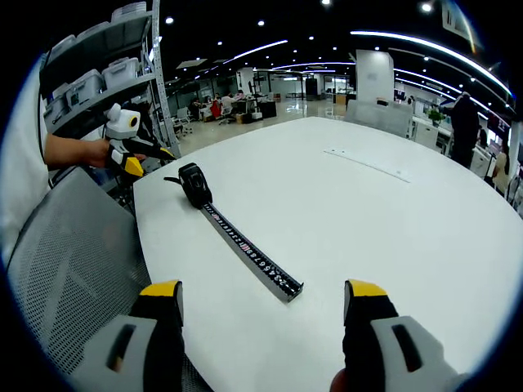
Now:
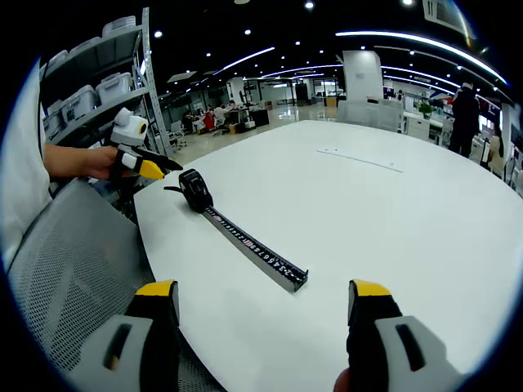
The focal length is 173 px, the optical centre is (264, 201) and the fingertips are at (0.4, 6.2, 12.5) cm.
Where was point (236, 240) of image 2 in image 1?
[233, 243]
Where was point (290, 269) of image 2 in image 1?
[285, 280]
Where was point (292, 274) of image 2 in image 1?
[287, 285]
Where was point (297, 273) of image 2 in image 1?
[292, 284]
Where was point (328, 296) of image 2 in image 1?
[321, 308]
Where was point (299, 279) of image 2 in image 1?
[293, 291]
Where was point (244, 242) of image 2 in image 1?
[241, 245]
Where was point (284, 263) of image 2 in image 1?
[280, 272]
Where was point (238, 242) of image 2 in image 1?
[234, 245]
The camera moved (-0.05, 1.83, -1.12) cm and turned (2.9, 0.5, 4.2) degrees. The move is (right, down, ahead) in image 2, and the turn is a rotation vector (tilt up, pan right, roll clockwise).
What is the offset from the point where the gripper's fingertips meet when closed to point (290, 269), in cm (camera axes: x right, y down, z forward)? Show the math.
Same point in image 1: (285, 280)
Lens distortion: too large to triangulate
Depth: about 20.1 cm
Right of the camera: about 3.2 cm
Down from the camera: about 8.4 cm
From the fingertips = (right, down, depth) - fingertips = (3.2, 8.4, 20.1) - (0.4, 6.2, 12.5) = (2.8, 2.2, 7.6) cm
Between the fingers? no
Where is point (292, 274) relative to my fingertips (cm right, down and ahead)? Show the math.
Same point in image 1: (287, 285)
Lens distortion: too large to triangulate
Depth: about 19.5 cm
Right of the camera: about 3.4 cm
Down from the camera: about 8.9 cm
From the fingertips = (right, down, depth) - fingertips = (3.4, 8.9, 19.5) - (0.4, 6.2, 12.5) = (3.0, 2.7, 7.0) cm
Between the fingers? no
